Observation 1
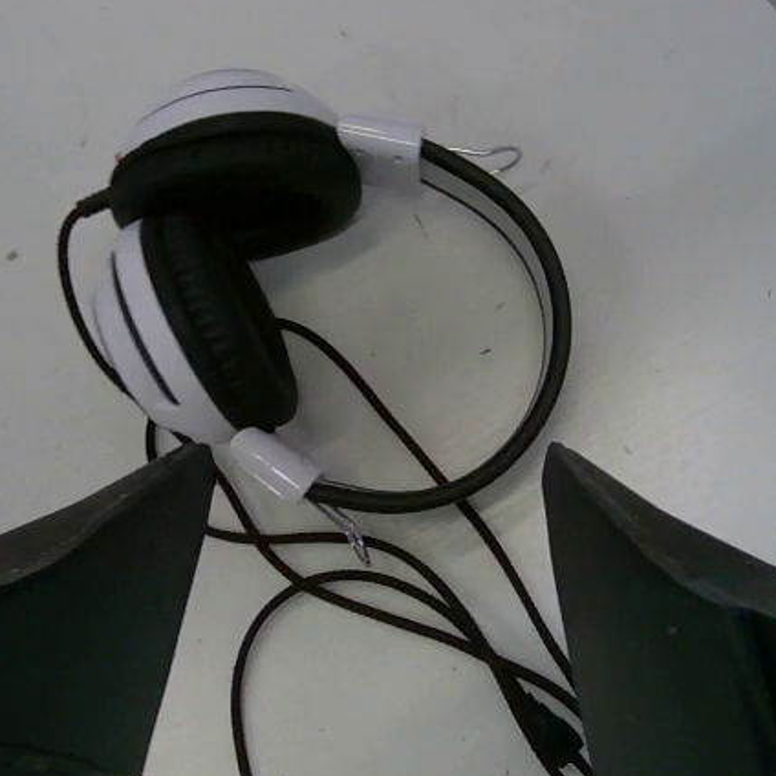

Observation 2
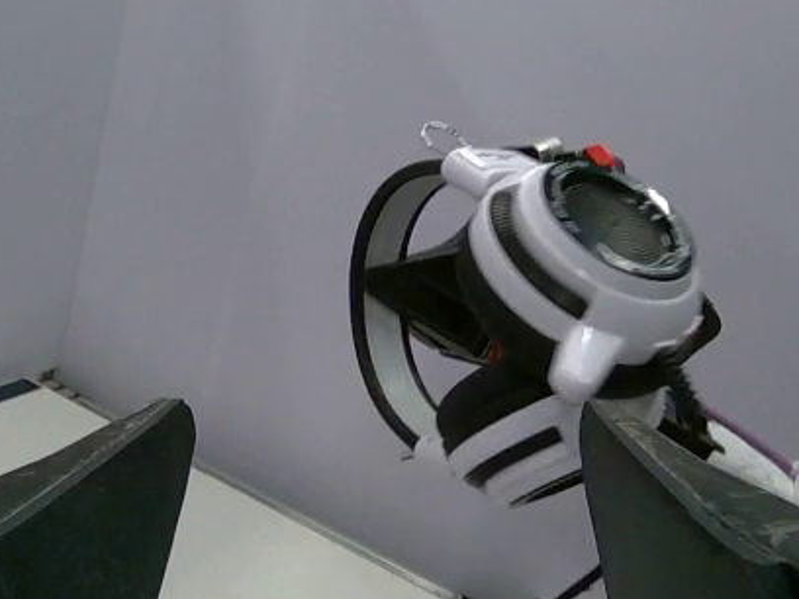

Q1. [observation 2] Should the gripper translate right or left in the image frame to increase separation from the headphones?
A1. Left

